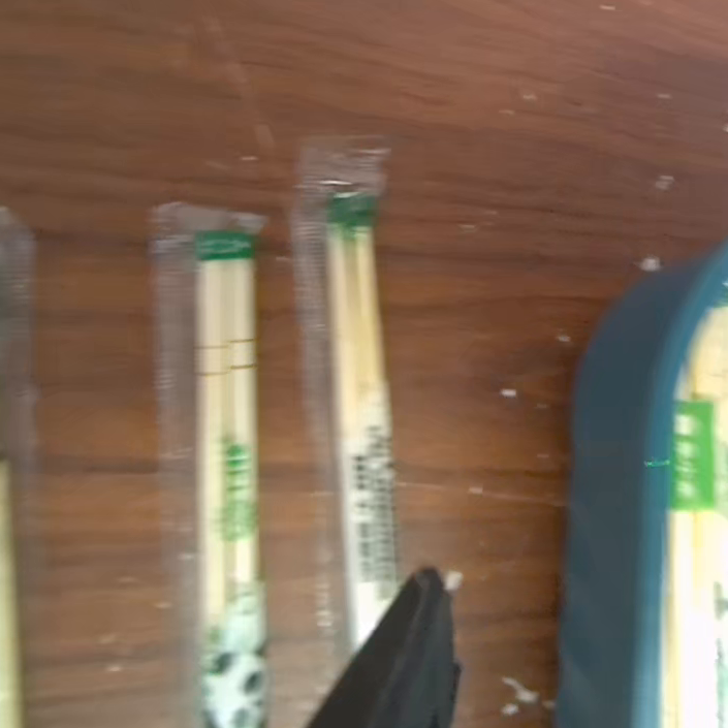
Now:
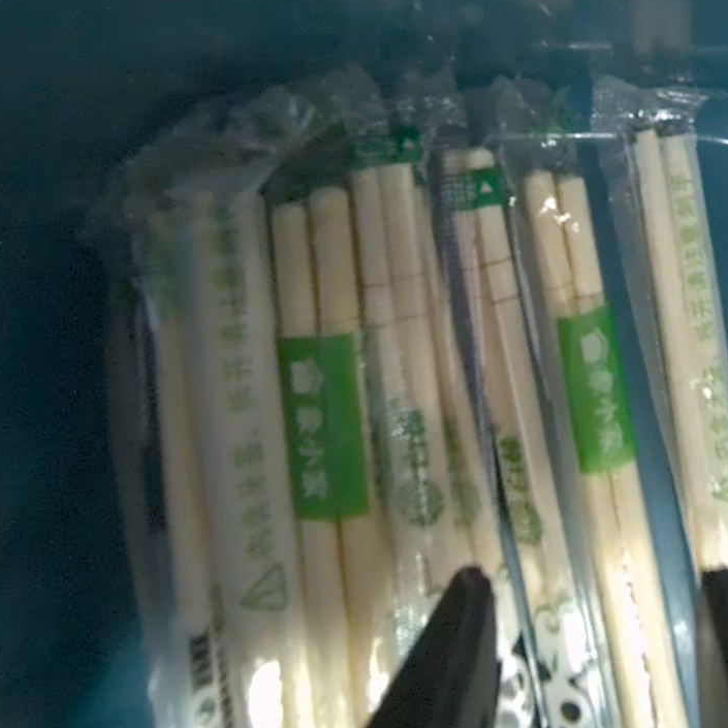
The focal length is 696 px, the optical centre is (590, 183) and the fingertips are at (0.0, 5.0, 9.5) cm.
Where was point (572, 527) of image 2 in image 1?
out of view
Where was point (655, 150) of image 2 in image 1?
out of view
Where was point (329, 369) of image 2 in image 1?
[701, 420]
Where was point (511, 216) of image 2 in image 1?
out of view
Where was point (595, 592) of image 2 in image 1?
out of view
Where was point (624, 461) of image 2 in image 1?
out of view
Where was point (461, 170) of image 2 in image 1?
out of view
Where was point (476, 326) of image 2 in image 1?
out of view
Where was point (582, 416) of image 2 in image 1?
out of view
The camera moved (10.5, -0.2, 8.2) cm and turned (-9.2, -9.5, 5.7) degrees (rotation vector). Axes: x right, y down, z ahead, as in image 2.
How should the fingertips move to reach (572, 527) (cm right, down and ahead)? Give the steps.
Match in image 1: out of view, so can't triangulate
Depth ≈ 12.1 cm
Right of the camera ≈ -0.3 cm
Down from the camera ≈ 5.6 cm
Offset = (right, down, depth) - fingertips = (-0.3, 5.6, 12.1) - (0.0, 5.0, 9.5) = (-0.3, 0.6, 2.6) cm
Between the fingers? no
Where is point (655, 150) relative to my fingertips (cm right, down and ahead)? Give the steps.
Match in image 1: out of view, so can't triangulate
Depth ≈ 12.6 cm
Right of the camera = (x - centre x) · depth / focal length = (655 - 590) · 12.6 / 696 = 1.2 cm
Down from the camera = (y - centre y) · depth / focal length = (150 - 183) · 12.6 / 696 = -0.6 cm
Offset = (right, down, depth) - fingertips = (1.2, -0.6, 12.6) - (0.0, 5.0, 9.5) = (1.2, -5.6, 3.1) cm
Between the fingers? no
